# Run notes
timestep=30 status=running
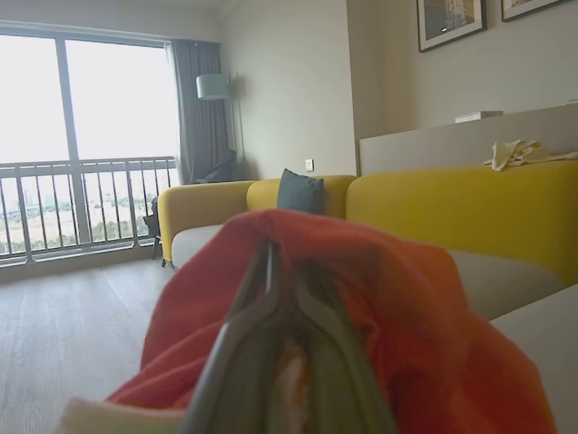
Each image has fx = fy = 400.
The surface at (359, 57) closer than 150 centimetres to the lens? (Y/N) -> N
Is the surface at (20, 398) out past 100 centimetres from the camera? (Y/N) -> Y
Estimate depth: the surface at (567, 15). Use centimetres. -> I'd say 156 centimetres.
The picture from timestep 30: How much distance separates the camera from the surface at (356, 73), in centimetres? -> It's 231 centimetres away.
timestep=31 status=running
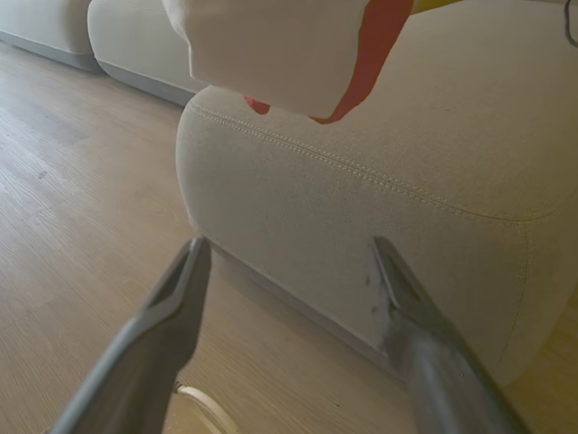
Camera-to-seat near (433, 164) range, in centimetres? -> 41 centimetres from the camera.
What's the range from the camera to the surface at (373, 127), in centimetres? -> Depth: 46 centimetres.
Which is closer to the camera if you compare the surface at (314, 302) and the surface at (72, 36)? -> The closer one is the surface at (314, 302).
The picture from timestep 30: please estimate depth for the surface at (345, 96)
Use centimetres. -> The surface at (345, 96) sits about 236 centimetres away.
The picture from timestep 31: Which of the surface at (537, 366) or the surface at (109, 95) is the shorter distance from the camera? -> The surface at (537, 366).
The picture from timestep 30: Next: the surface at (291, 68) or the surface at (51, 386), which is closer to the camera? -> The surface at (51, 386).
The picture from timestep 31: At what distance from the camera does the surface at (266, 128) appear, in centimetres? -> 51 centimetres, roughly.
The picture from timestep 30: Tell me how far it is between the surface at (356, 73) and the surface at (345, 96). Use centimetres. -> Best guess: 14 centimetres.
